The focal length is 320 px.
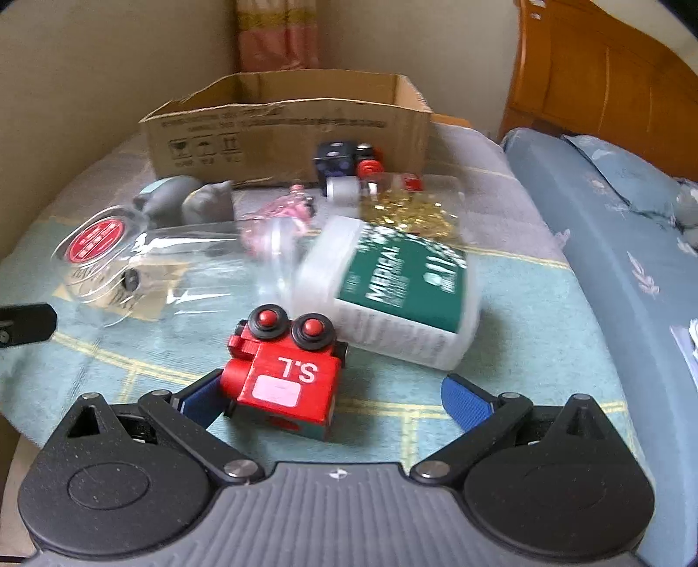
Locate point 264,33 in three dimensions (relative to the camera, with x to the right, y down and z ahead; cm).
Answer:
(-20.1, -73.0, 65.2)

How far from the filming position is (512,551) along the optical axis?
33 millimetres

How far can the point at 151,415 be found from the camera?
0.239ft

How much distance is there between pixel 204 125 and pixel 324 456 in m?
0.252

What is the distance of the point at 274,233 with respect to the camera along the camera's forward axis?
148 mm

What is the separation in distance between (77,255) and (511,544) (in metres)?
0.235

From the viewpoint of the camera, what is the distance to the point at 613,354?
0.375 meters

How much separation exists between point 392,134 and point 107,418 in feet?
0.814

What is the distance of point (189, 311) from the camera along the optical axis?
0.178m

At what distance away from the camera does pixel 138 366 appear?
15.2 cm

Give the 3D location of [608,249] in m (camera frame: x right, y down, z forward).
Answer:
(0.491, -0.092, 0.432)

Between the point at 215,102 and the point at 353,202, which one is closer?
the point at 353,202

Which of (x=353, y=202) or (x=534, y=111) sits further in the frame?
(x=534, y=111)

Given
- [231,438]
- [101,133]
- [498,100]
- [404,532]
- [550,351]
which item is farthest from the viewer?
[498,100]

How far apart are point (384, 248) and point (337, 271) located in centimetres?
2.8

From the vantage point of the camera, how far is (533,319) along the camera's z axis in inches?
7.11

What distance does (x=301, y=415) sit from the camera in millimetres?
114

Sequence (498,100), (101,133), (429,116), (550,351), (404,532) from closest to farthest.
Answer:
(404,532)
(550,351)
(429,116)
(101,133)
(498,100)

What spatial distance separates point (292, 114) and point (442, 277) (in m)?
0.172

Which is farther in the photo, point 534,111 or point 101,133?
point 534,111

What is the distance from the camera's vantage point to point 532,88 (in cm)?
74.8

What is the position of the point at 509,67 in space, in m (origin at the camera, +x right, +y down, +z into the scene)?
(0.631, -0.854, 0.838)

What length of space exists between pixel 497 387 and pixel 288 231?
0.432ft
